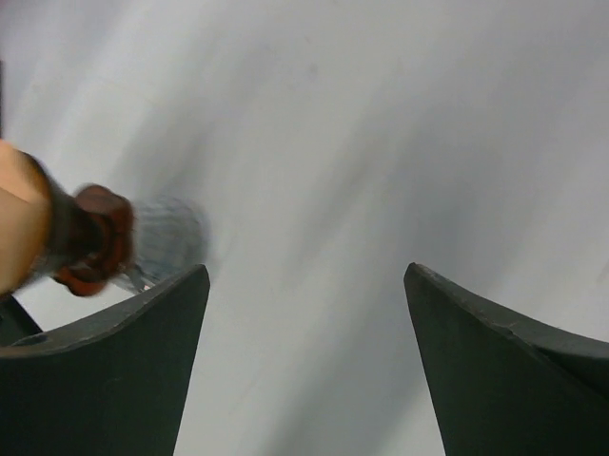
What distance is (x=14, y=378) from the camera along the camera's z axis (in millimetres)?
53

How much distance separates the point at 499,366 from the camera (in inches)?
3.04

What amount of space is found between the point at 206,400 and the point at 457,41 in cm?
41.8

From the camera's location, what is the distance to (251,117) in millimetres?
399

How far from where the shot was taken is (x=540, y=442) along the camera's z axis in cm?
6.8

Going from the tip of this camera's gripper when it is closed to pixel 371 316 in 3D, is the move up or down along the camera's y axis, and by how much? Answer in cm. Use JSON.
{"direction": "down", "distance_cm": 6.0}

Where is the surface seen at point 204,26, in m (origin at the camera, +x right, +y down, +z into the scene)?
(-0.125, -0.244, 0.440)

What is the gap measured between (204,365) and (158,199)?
19.1cm

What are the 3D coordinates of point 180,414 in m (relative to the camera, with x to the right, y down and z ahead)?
(-0.042, 0.060, 0.120)

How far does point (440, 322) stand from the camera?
0.112 meters

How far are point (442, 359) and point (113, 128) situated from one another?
0.483 metres

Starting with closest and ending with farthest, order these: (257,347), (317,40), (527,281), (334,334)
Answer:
(527,281) < (334,334) < (257,347) < (317,40)

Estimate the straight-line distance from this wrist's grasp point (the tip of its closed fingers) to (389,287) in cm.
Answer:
19.4

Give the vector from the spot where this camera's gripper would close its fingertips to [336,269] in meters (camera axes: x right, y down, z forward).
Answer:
(0.027, 0.019, 0.195)

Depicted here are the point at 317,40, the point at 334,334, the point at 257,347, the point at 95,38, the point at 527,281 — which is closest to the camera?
the point at 527,281

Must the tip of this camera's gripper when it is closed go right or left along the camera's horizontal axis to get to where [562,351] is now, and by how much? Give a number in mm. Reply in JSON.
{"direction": "right", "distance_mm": 46}

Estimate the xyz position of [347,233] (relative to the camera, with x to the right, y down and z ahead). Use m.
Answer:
(0.036, 0.003, 0.346)

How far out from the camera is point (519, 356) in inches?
2.75

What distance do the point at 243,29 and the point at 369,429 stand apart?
43.1 centimetres

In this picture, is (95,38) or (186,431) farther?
(95,38)

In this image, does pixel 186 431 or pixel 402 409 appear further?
pixel 186 431

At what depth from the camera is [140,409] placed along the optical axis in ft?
0.299

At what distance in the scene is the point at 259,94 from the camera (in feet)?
1.312

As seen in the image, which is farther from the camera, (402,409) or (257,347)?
(257,347)

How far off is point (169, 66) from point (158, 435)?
17.67 inches

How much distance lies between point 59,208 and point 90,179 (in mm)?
254

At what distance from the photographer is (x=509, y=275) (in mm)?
297
